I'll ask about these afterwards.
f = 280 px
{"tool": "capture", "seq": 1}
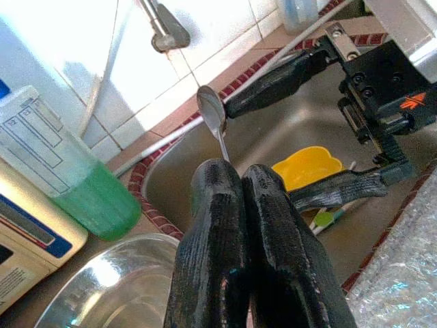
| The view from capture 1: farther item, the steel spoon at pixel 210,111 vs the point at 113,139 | The point at 113,139 |
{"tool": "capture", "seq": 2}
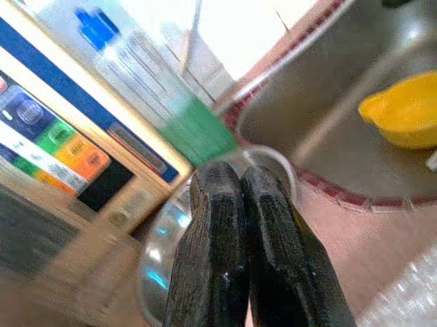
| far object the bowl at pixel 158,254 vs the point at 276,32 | The point at 276,32 |
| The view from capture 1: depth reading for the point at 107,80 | 433mm |
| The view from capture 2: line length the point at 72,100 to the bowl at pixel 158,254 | 167mm |
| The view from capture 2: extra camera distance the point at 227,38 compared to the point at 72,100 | 218mm |
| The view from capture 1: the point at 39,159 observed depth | 243mm |
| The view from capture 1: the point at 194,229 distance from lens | 65mm |
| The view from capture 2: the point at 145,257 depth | 247mm |
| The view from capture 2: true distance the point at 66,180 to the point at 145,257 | 117mm |
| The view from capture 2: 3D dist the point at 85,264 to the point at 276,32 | 479mm |
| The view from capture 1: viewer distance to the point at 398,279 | 161mm |
